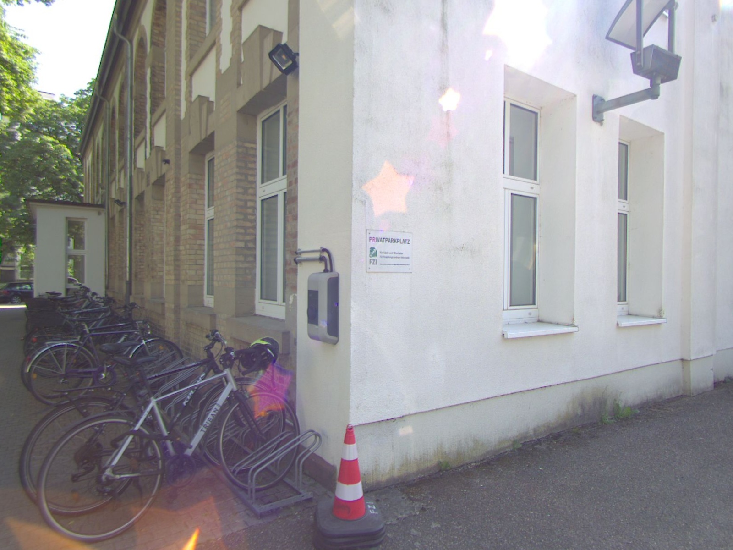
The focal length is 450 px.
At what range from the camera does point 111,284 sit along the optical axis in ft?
44.4

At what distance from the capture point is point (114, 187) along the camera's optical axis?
12.4 meters

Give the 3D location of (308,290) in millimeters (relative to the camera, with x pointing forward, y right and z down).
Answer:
(3115, -409, 103)

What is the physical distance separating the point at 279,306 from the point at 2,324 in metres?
12.6

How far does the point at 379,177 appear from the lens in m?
3.17

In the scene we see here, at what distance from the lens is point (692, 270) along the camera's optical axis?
6.26 meters

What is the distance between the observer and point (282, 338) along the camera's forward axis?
13.0 feet

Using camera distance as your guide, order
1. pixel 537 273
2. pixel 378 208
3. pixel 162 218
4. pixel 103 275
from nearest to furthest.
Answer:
pixel 378 208 → pixel 537 273 → pixel 162 218 → pixel 103 275

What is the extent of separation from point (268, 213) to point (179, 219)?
7.71ft

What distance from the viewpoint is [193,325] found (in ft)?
20.8

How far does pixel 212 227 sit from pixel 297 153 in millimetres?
2493

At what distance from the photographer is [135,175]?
9.98m

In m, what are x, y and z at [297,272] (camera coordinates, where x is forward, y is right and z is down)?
(3.56, -0.56, -0.02)

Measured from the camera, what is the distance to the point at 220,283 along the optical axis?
5402 mm

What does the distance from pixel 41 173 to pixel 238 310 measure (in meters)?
34.5

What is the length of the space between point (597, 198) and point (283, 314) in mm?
3560

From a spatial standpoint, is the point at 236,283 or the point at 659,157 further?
the point at 659,157

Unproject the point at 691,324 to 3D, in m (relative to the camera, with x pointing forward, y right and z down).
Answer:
(6.27, 4.38, 0.64)

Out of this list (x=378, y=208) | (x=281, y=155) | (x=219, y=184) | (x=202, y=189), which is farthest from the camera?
(x=202, y=189)

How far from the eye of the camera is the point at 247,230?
5.26 metres

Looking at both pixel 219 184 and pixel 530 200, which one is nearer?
pixel 530 200

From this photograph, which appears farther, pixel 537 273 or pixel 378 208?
pixel 537 273

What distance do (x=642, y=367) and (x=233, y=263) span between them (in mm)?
5098
